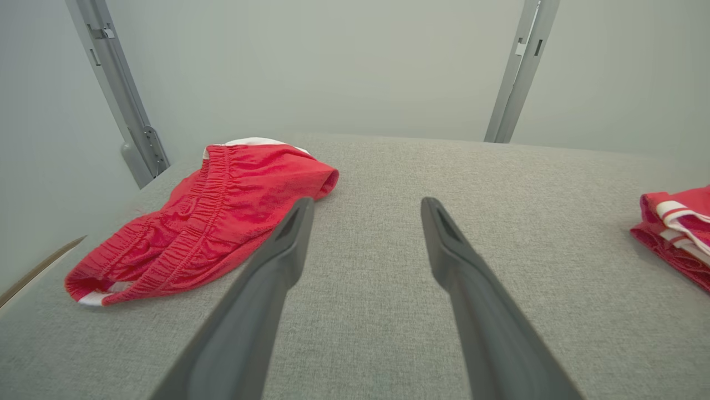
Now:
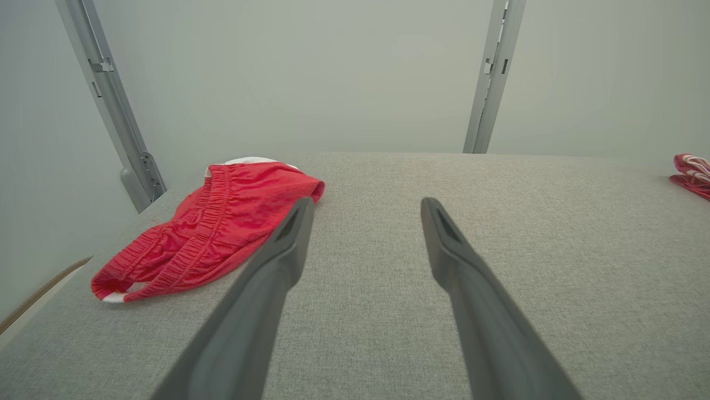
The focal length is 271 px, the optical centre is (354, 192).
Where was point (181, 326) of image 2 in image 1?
[167, 338]
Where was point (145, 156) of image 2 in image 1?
[148, 131]
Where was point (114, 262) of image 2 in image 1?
[89, 260]
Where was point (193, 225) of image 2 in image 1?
[185, 217]
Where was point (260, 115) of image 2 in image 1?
[268, 92]
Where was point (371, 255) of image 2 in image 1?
[392, 261]
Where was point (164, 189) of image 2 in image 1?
[167, 165]
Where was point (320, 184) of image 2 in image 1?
[334, 173]
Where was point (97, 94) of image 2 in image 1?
[96, 63]
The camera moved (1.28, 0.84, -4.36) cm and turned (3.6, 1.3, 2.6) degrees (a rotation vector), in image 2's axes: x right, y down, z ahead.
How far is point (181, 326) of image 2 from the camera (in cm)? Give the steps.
Match in image 1: (167, 338)
Lens distortion: small
Corrected for the turn = (167, 338) rotated by (-3.6, -1.3, -2.6) degrees = (158, 373)
Shift in y = 373 - 326 = 47 px
Pixels from centre = 373 - 192 = 181 px
Depth = (focal length * move down - pixels from centre * move ahead) / shift = (271 * 0.84 - 181 * (-4.36)) / 47 = (227.64 - (-789.16)) / 47 = 1016.8 / 47 = 21.6 cm
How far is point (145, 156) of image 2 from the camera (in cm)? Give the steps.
Match in image 1: (148, 131)
Lens distortion: small
Corrected for the turn = (148, 131) rotated by (-3.6, -1.3, -2.6) degrees = (138, 157)
Shift in x = 138 - 145 = -7 px, too small to triangulate
Depth by eye ≈ 81.3 cm
